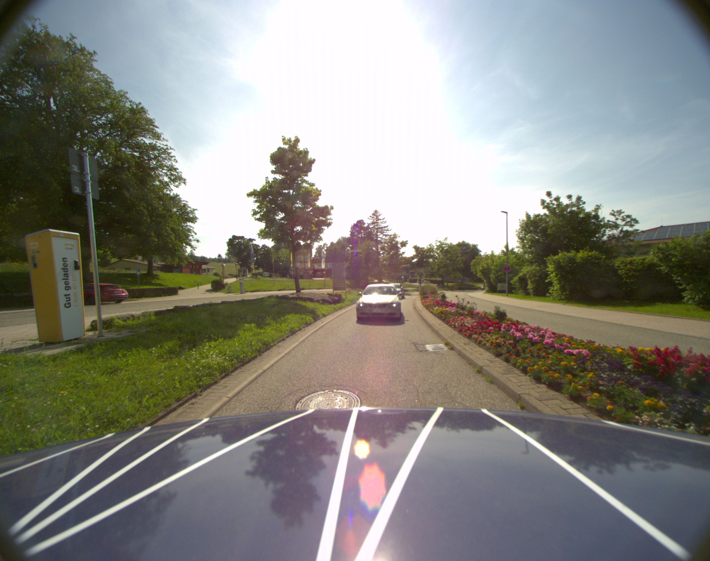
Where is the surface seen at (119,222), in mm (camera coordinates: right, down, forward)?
(-21519, -5533, 22596)

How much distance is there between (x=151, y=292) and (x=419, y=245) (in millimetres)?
45059

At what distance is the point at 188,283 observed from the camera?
38652 millimetres

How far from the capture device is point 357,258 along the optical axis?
59844mm

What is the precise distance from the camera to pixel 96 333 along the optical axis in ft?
17.1

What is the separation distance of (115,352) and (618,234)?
2795 cm

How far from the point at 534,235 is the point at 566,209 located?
2.92 metres

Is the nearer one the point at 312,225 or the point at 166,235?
the point at 312,225

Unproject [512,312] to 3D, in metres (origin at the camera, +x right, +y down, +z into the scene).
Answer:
(7.85, 1.48, 12.54)

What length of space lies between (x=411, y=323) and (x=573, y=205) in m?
19.8

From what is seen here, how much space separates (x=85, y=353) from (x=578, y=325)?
13.5 metres

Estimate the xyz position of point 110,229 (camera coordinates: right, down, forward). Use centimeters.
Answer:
(-2171, -470, 2198)

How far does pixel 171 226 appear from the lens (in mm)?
25350

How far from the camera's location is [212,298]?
24.2m

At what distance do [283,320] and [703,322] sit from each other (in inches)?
539

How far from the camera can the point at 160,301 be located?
20.7 meters

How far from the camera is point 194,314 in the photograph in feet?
25.7

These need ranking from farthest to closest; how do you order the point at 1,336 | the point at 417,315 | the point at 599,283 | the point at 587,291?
the point at 587,291, the point at 599,283, the point at 417,315, the point at 1,336

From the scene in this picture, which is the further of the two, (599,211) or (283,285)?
(283,285)

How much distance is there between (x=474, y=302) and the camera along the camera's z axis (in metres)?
18.7

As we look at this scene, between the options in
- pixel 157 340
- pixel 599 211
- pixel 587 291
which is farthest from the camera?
pixel 599 211

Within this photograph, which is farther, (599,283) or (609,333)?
(599,283)

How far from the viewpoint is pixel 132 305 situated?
1775 cm
